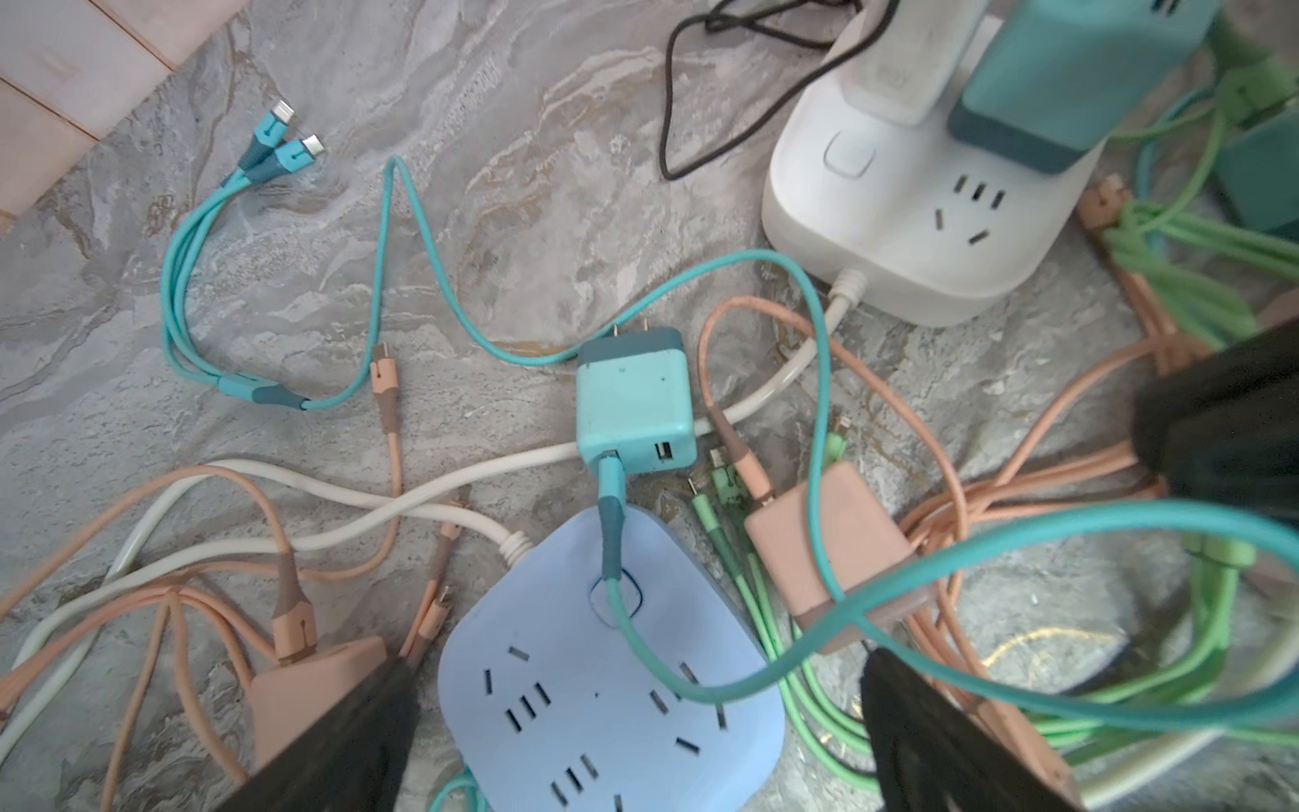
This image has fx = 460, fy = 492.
Input: Suppose a half-photo thumbnail must include the white socket at pixel (907, 233). Which half, left or right, should it show?
Output: right
Input: Which thirds line could the white socket at pixel (907, 233) reach without crossing the centre of the frame: left or right?
Output: right
Input: In image coordinates where y increases downward, which object has the smaller y value: the teal plug or the blue socket at pixel (547, 633)?
Output: the teal plug
